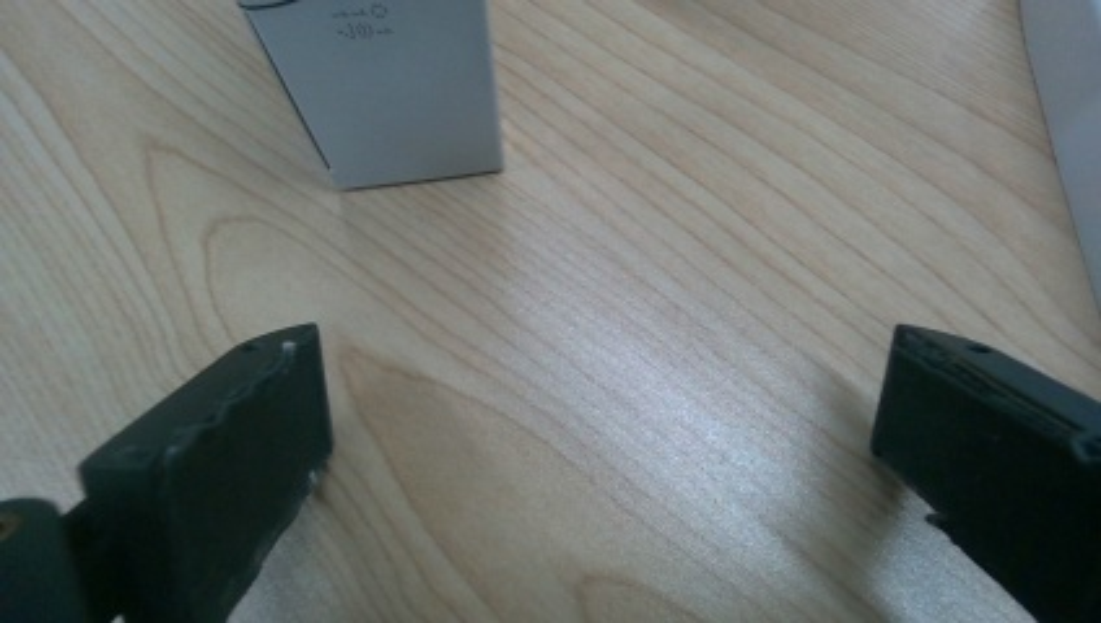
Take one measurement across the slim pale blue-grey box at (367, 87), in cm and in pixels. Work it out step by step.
Physical size ≈ 3.4 cm
Edges: (288, 95), (492, 75)
Size in the image = √((492 - 288)² + (95 - 75)²) = 205 px
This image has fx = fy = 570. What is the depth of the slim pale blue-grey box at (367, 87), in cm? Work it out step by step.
Depth = focal length · physical size / size in the image = 570 · 3.4 / 205 = 9.5 cm
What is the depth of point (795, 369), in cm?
10.4
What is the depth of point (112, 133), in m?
0.128
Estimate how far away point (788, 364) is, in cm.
10.4
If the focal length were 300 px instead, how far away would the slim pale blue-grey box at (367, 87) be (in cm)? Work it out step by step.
Depth = focal length · physical size / size in the image = 300 · 3.4 / 205 = 5.0 cm
